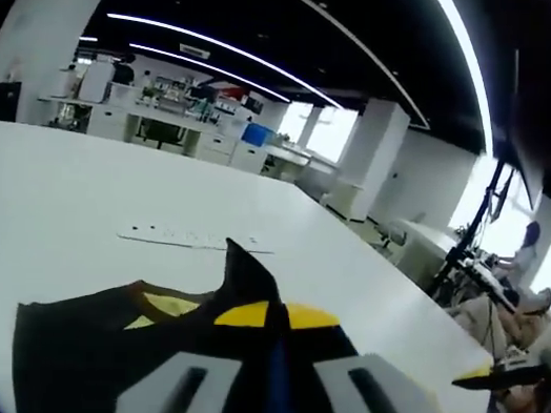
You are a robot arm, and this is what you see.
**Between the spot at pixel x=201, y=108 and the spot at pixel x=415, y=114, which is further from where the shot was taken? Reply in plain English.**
Looks like the spot at pixel x=201, y=108.

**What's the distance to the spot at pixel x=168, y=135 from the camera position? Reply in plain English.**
The spot at pixel x=168, y=135 sits about 9.1 ft away.

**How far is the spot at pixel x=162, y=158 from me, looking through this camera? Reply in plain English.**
2.4 ft or so.

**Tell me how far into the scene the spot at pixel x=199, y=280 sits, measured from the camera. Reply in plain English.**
It's about 0.9 ft away.

